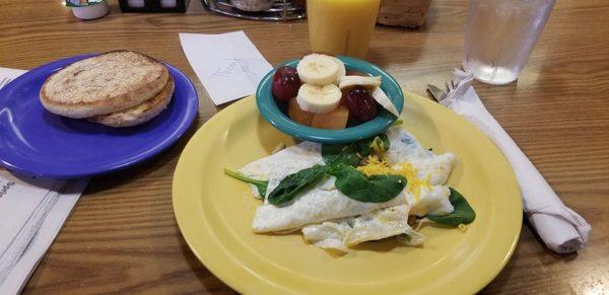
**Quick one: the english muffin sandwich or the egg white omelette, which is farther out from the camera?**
english muffin sandwich

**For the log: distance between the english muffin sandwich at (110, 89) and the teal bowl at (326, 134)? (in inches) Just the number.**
7.6

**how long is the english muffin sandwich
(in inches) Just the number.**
4.6

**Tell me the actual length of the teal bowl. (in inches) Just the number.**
4.5

